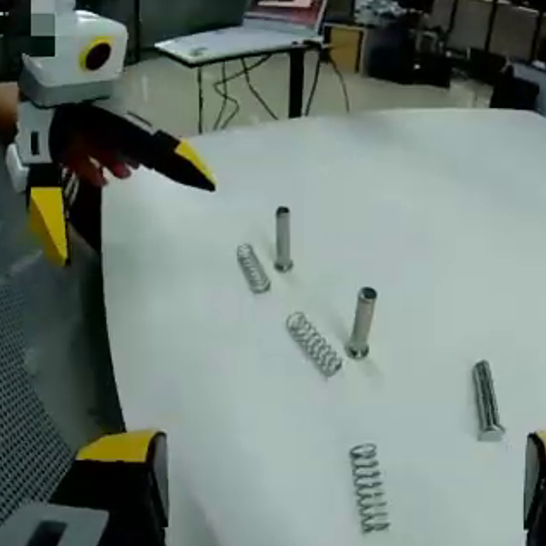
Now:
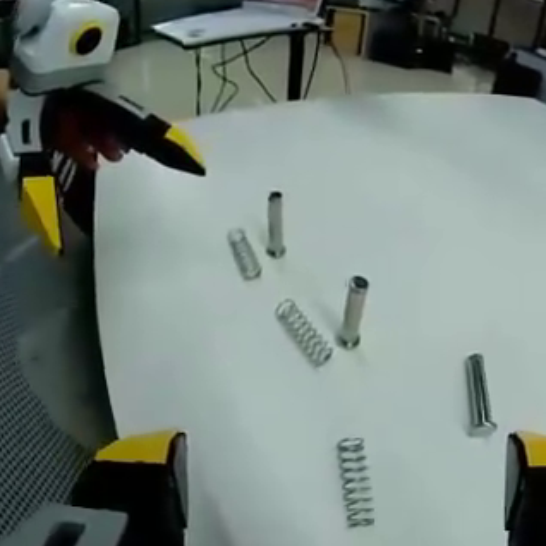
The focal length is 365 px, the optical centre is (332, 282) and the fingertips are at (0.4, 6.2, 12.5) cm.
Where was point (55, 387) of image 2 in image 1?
[64, 399]
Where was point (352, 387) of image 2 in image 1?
[363, 396]
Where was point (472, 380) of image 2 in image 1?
[479, 386]
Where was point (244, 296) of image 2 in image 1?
[254, 309]
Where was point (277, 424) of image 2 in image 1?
[289, 434]
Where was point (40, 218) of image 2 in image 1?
[47, 230]
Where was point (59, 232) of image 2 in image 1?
[66, 243]
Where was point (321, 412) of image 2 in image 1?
[332, 422]
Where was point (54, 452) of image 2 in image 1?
[59, 461]
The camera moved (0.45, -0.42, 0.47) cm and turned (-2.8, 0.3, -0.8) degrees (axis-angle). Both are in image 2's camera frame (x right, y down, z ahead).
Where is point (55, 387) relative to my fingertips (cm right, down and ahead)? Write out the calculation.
In image 1: (64, 399)
Lens distortion: too large to triangulate
Estimated depth ≈ 19.1 cm
Right of the camera ≈ -19.2 cm
Down from the camera ≈ 7.3 cm
Offset = (right, down, depth) - fingertips = (-19.2, 7.3, 19.1) - (0.4, 6.2, 12.5) = (-19.6, 1.1, 6.6) cm
Between the fingers? no
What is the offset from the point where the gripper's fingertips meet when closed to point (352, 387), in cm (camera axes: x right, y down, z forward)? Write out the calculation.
In image 1: (363, 396)
Lens distortion: too large to triangulate
Estimated depth ≈ 22.7 cm
Right of the camera ≈ 1.3 cm
Down from the camera ≈ 6.7 cm
Offset = (right, down, depth) - fingertips = (1.3, 6.7, 22.7) - (0.4, 6.2, 12.5) = (0.9, 0.5, 10.2) cm
Between the fingers? no
